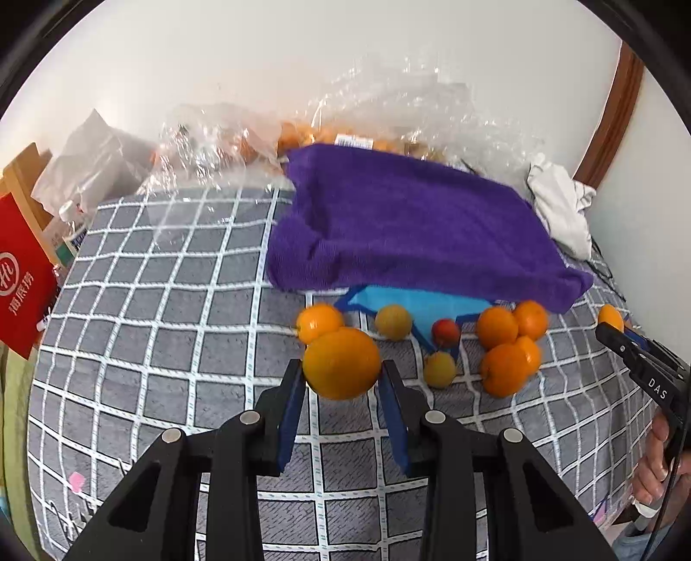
If this photo were printed across a two-page spread, which page would the grey checked cloth @ [176, 332] be on, right or left?
Answer:
left
If the small red fruit @ [445, 330] and the orange @ [341, 365] were both pushed leftward across the camera's view, which of the orange @ [341, 365] or the small red fruit @ [445, 330] would be in the lead?
Answer:
the orange
Towing the small red fruit @ [445, 330] and the orange @ [341, 365] away from the lens together, is the small red fruit @ [445, 330] the trailing one?
Answer:
no
Suppose the image is cut in two down the middle and only the left piece is saved. Is the part of the grey checked cloth @ [176, 332] in the saved piece?
Answer:
yes
